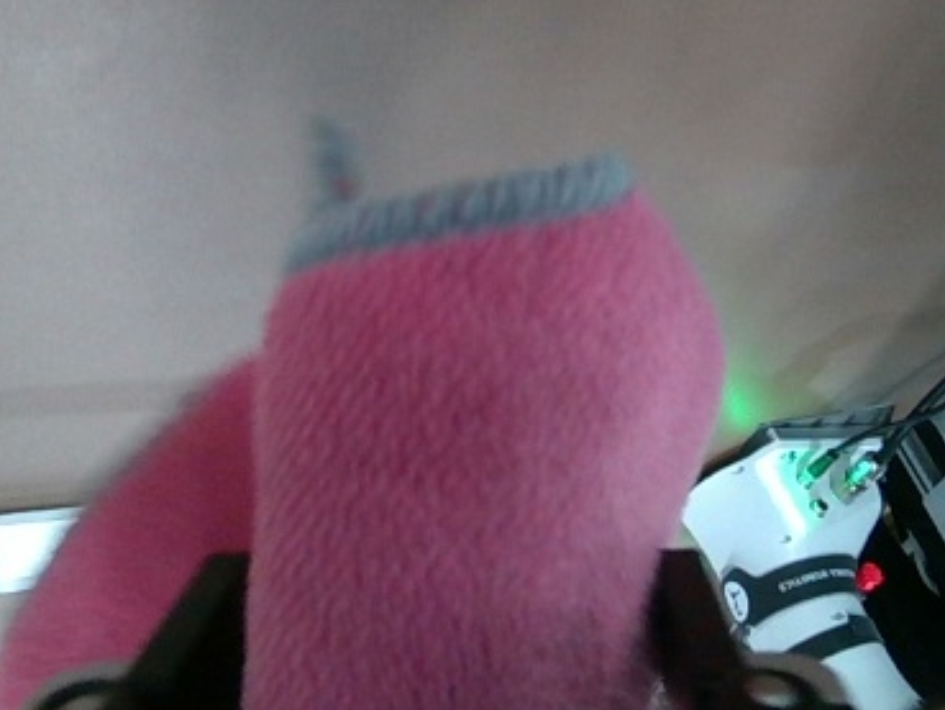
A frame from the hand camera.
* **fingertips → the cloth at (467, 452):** 2.0 in.
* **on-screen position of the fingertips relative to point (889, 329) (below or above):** Below.
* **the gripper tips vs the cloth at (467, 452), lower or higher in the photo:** Lower.
